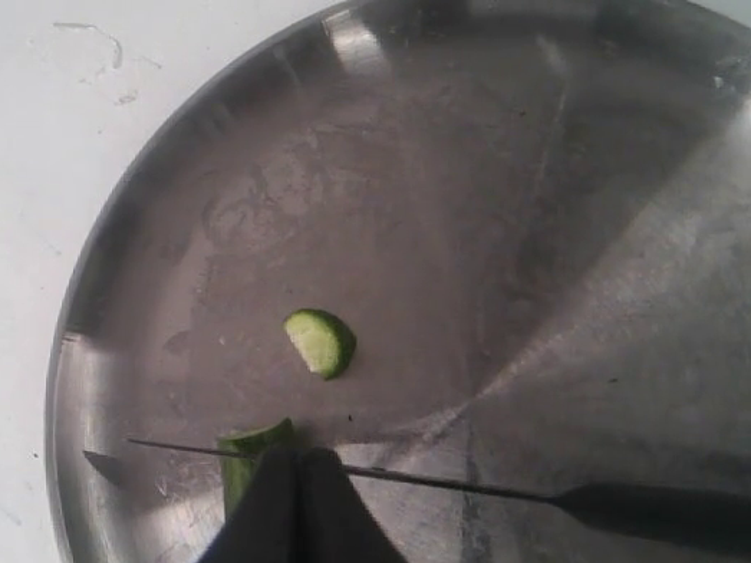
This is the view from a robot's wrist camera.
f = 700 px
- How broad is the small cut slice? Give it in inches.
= 0.7
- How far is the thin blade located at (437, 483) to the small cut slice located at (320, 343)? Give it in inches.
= 2.1
